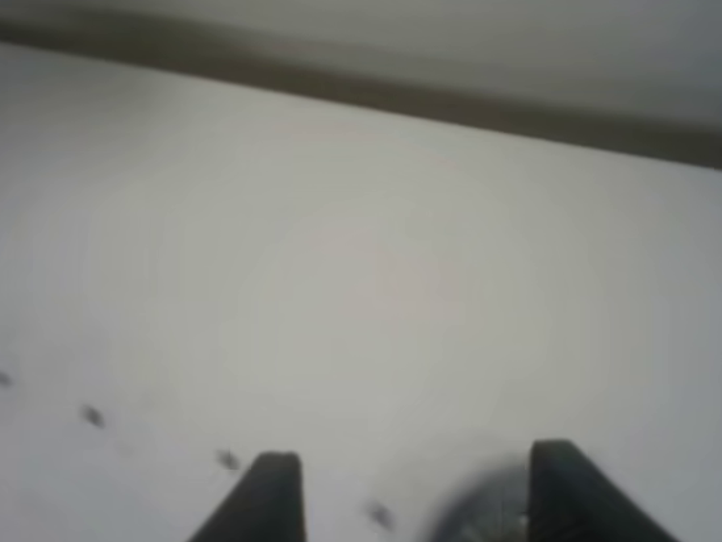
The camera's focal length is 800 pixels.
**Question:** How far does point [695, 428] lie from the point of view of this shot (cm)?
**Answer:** Close to 34.4 cm.

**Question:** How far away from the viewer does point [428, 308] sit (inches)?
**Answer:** Roughly 15.6 in.

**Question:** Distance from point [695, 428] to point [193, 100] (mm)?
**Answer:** Around 324 mm.

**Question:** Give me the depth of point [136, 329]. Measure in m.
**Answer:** 0.451 m or so.

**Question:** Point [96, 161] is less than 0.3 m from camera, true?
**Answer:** nope

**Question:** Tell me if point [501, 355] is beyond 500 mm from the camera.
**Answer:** nope

